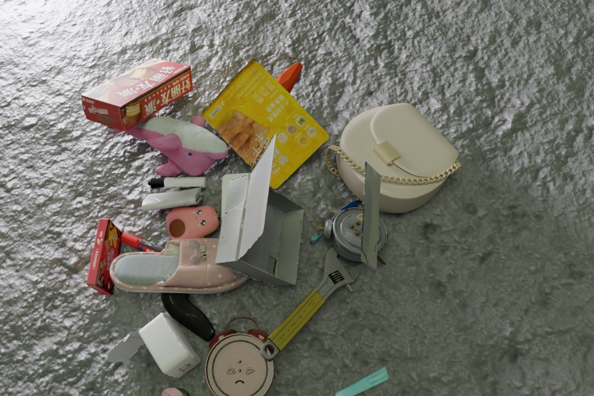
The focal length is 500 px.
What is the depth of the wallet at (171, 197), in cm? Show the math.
Opposite edges: (142, 202), (200, 196)
Real size ≈ 12.0 cm
Size in pixels = √((200 − 142)² + (202 − 196)²) = 58 px
Depth = focal length × real size ÷ size in pixels = 500 × 12.0 ÷ 58 = 103.4 cm
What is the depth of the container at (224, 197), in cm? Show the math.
Opposite edges: (248, 173), (221, 218)
Real size ≈ 10.7 cm
Size in pixels = √((248 − 221)² + (218 − 173)²) = 52 px
Depth = focal length × real size ÷ size in pixels = 500 × 10.7 ÷ 52 = 102.9 cm
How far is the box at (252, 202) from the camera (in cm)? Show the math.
Opposite edges: (275, 133), (258, 280)
Real size ≈ 24.7 cm
Size in pixels = √((275 − 258)² + (280 − 133)²) = 148 px
Depth = focal length × real size ÷ size in pixels = 500 × 24.7 ÷ 148 = 83.4 cm
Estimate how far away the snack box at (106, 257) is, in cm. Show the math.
Opposite edges: (110, 220), (99, 292)
Real size ≈ 14.4 cm
Size in pixels = √((110 − 99)² + (292 − 220)²) = 73 px
Depth = focal length × real size ÷ size in pixels = 500 × 14.4 ÷ 73 = 98.6 cm
